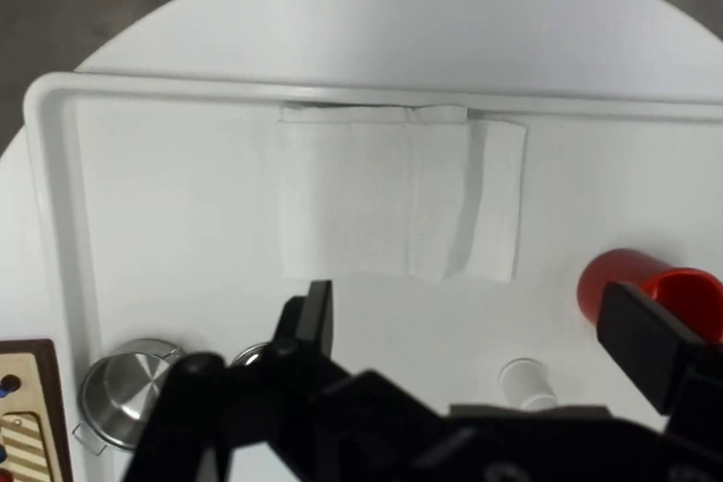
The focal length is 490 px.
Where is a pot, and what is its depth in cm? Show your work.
Location: (122, 397)
Endpoints: (97, 436), (147, 338)
Apparent span = sqrt((147 - 97)^2 + (436 - 338)^2) = 110 px
True span: about 9.7 cm
Depth = focal length * true span / apparent span = 490 * 9.7 / 110 = 43.2 cm
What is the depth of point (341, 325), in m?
0.453
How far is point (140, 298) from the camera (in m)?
0.441
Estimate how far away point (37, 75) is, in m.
1.112
